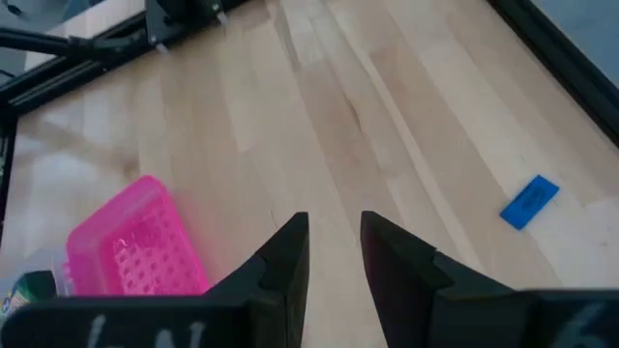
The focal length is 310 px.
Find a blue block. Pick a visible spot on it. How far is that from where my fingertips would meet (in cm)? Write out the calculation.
Where the fingertips would meet: at (337, 227), depth ≈ 10.9 cm
Blue block: at (540, 189), depth ≈ 26.9 cm
Forward = object depth - fingertip depth = 26.9 - 10.9 = 16.0 cm
Right of the fingertips ≈ 19.2 cm
Down from the fingertips ≈ -0.4 cm
Total distance = sqrt(forward^2 + right^2 + down^2) = sqrt(16.0^2 + 19.2^2 + (-0.4)^2) = 25.0 cm
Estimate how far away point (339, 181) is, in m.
0.33
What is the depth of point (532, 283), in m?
0.25
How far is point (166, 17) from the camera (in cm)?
47.6
